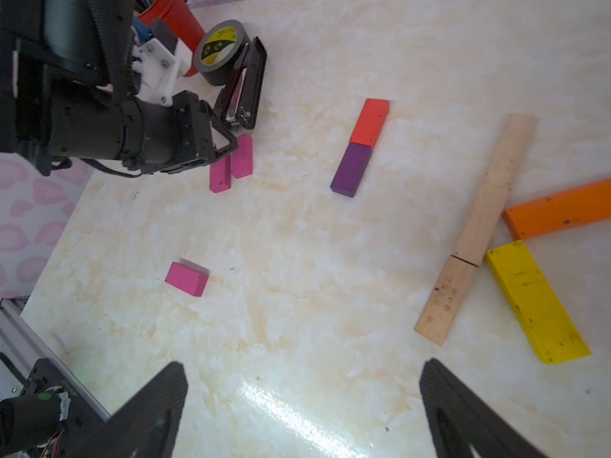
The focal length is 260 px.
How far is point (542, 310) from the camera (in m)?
0.209
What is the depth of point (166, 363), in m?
0.346
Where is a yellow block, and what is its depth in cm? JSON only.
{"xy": [534, 301], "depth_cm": 21.3}
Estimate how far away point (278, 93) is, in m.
0.410
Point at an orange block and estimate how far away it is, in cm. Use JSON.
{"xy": [573, 206], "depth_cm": 22.1}
